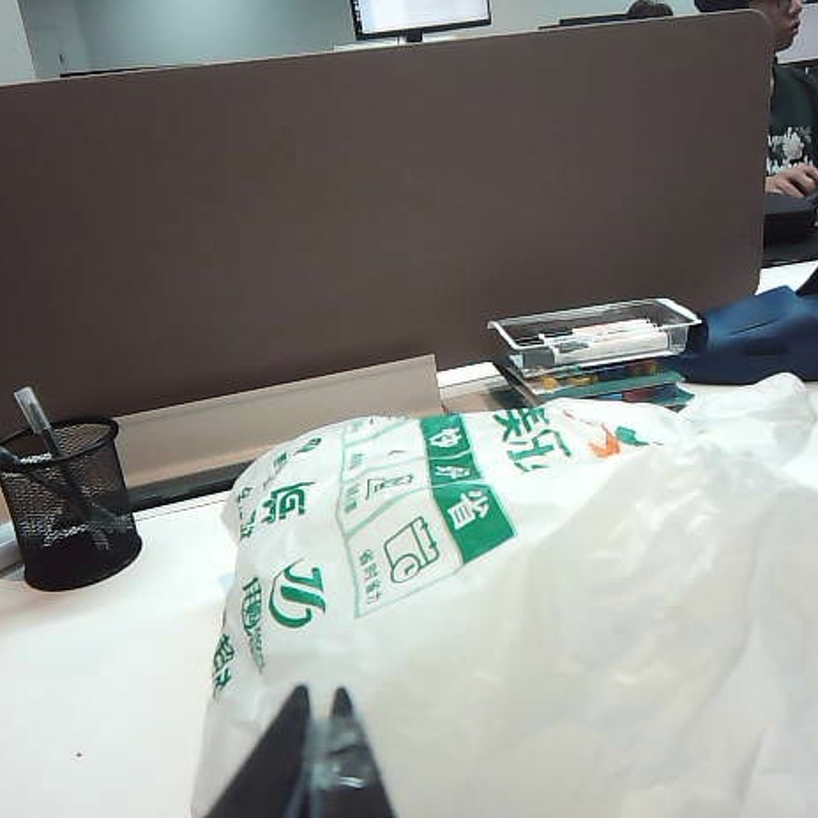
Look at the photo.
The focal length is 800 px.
| range to the bag at pixel (576,606) | 273 mm |
| the bag at pixel (576,606) horizontal offset from tool tip | right by 69 mm |
